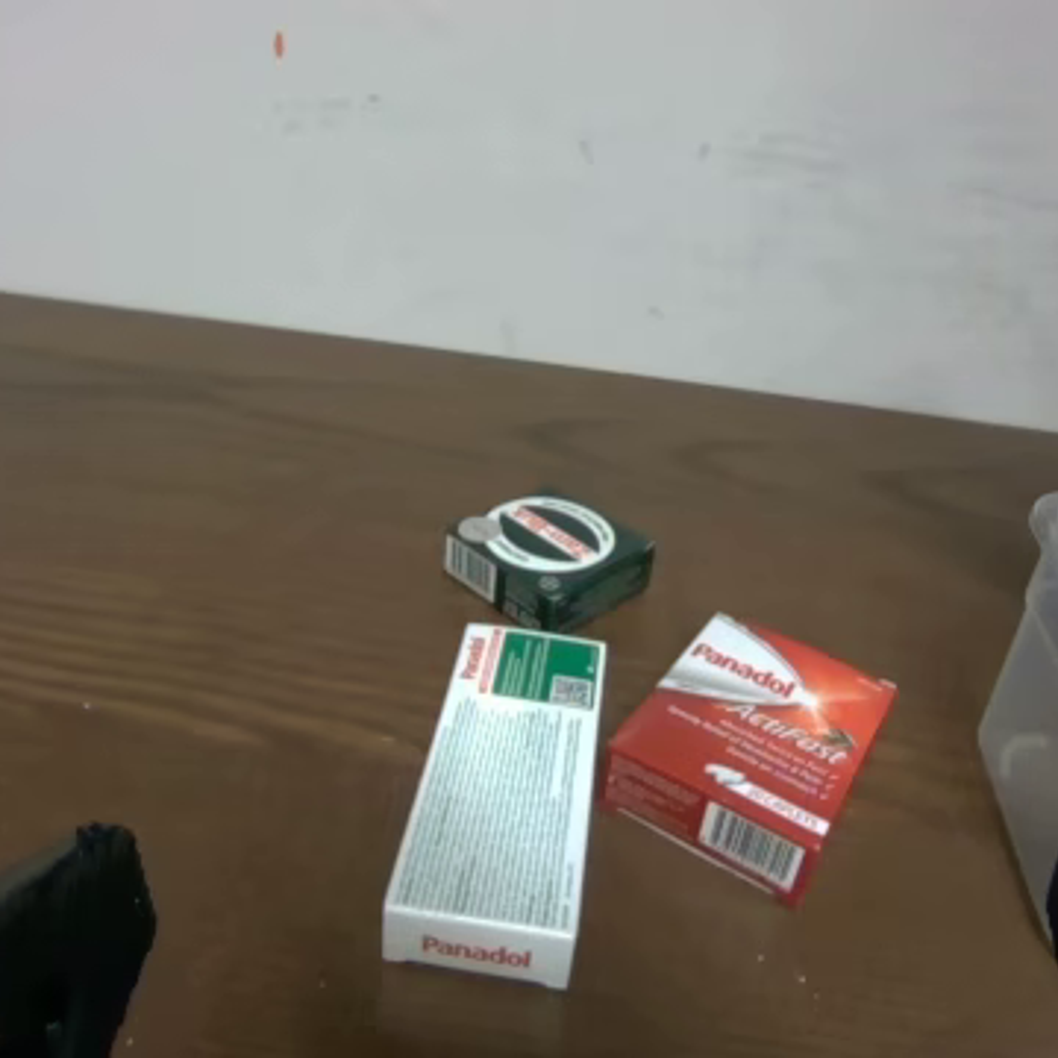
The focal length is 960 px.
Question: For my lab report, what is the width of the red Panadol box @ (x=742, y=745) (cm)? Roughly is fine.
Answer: 7

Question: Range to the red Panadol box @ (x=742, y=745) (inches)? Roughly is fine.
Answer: 12

